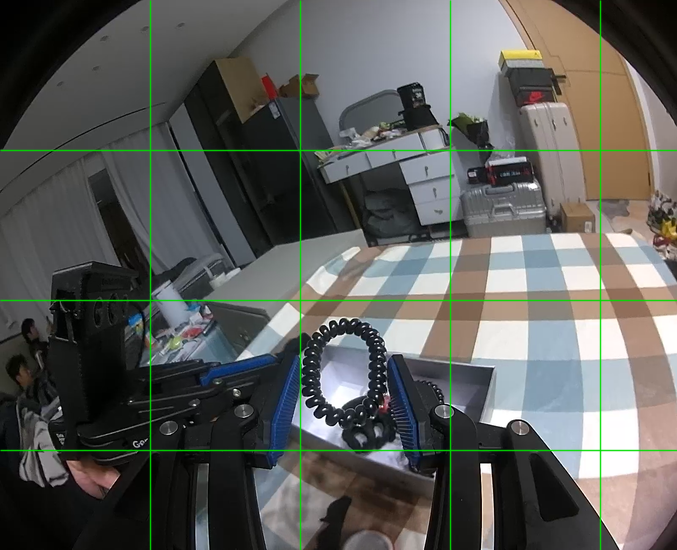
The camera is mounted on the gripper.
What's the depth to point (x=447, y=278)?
0.41 meters
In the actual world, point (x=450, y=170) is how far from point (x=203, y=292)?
1.73 meters
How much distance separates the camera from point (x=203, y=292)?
1.50 meters
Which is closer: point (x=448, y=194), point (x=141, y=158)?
point (x=448, y=194)
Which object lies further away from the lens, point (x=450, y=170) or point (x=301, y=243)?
point (x=450, y=170)
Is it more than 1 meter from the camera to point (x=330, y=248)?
no
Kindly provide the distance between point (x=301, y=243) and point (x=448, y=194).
1.13 meters
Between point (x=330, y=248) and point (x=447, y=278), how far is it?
0.32 meters
